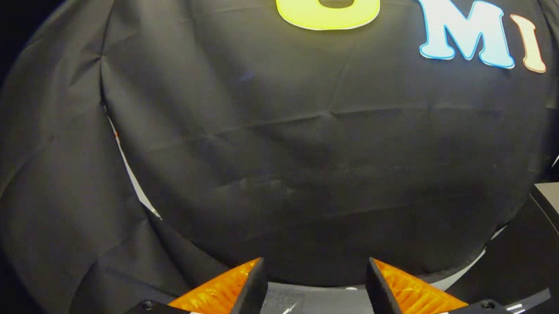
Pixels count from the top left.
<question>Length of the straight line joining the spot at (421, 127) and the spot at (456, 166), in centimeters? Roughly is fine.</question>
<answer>Around 22 centimeters.</answer>
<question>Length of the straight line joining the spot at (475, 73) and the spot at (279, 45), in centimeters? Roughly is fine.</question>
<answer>Around 59 centimeters.</answer>
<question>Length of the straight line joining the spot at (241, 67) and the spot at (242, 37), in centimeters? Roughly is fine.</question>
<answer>Around 10 centimeters.</answer>
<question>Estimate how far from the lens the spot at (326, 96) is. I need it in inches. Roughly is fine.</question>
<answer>About 22 inches from the camera.</answer>
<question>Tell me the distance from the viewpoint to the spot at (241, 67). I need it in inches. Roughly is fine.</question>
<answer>Approximately 21 inches.</answer>
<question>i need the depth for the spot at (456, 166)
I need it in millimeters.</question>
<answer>About 573 millimeters from the camera.</answer>
